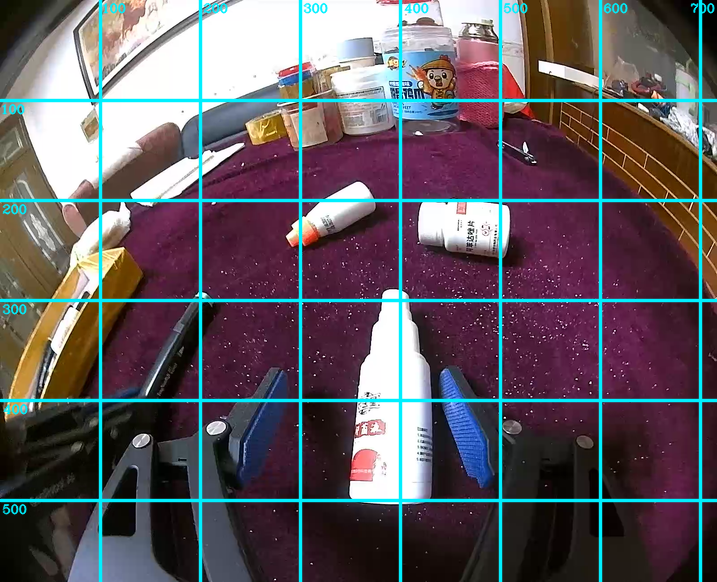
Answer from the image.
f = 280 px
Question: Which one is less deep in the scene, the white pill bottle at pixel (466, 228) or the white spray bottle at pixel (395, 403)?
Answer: white spray bottle

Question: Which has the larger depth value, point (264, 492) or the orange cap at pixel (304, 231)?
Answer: orange cap at pixel (304, 231)

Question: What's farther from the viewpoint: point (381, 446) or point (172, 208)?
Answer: point (172, 208)

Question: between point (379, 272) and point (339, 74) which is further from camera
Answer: point (339, 74)

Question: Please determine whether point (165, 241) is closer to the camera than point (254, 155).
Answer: Yes.

